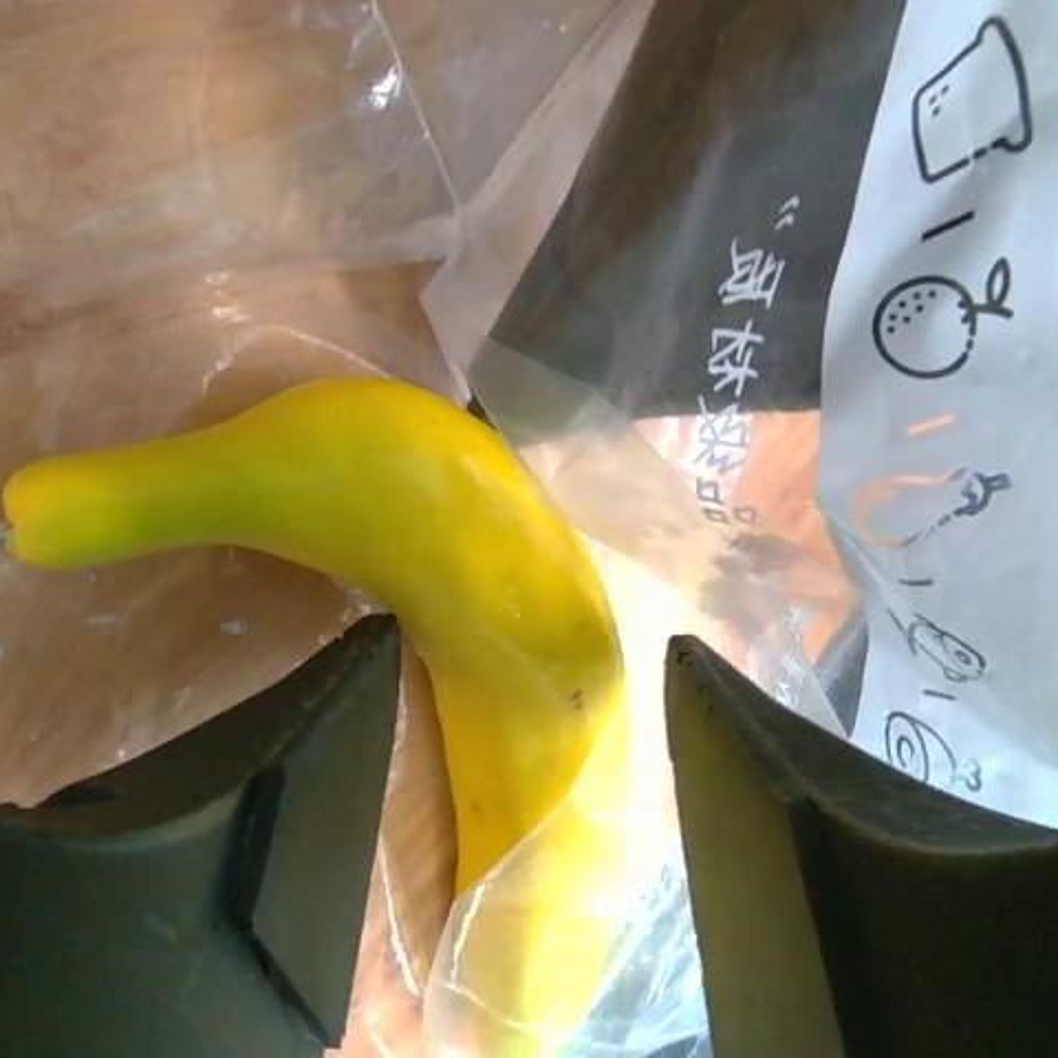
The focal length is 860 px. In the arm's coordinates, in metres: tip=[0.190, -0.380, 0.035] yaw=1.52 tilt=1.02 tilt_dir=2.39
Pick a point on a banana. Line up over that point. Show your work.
Banana: pixel (371, 483)
Where the gripper would land: (529, 644)
Gap right in the picture ~ -0.035 m
Gap up in the picture ~ 0.030 m
Picture right, in the arm's axes = (cos(yaw), sin(yaw)) = (cos(1.52), sin(1.52)) = (0.051, 0.999)
Picture up, in the arm's axes = (-sin(yaw), cos(yaw)) = (-0.999, 0.051)
Move = gap right * picture right + gap up * picture up = -0.035 * (0.051, 0.999) + 0.030 * (-0.999, 0.051) = (-0.032, -0.033) m
New position = tip + move = (0.190, -0.380) + (-0.032, -0.033) = (0.158, -0.413) m
Length of the move = sqrt((-0.032)**2 + (-0.033)**2) = 0.046 m
Lined up before moving (within 0.02 m)? 0.046 >= 0.02, so no
